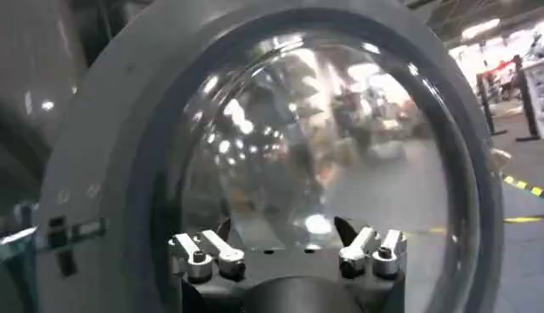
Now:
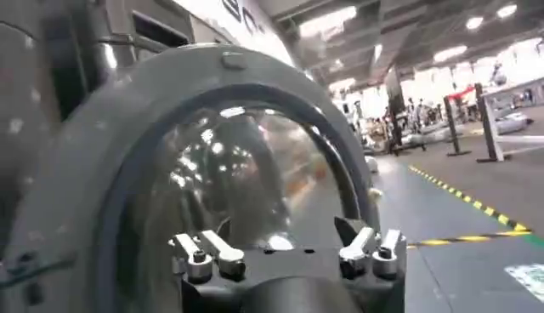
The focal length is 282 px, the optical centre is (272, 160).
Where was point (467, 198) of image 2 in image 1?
[509, 178]
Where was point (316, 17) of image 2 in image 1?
out of view
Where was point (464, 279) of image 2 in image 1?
[515, 263]
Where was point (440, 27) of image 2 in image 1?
[469, 0]
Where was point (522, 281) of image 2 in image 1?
out of view
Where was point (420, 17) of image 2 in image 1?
out of view
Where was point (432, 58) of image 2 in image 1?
[459, 35]
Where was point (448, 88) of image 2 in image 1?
[480, 66]
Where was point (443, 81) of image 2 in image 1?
[473, 59]
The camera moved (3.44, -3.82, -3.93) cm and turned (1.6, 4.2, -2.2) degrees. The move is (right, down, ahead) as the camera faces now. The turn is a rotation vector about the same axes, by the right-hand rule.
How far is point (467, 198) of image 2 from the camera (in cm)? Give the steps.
In image 1: (509, 178)
Lens distortion: small
Without the rotation = (509, 178) rotated by (-1.6, -4.2, 2.2) degrees = (475, 193)
Disparity in x = 475 - 467 = 8 px, too small to triangulate
Depth ≈ 232.4 cm
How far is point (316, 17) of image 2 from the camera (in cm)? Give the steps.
In image 1: out of view, so can't triangulate
Depth ≈ 674.3 cm
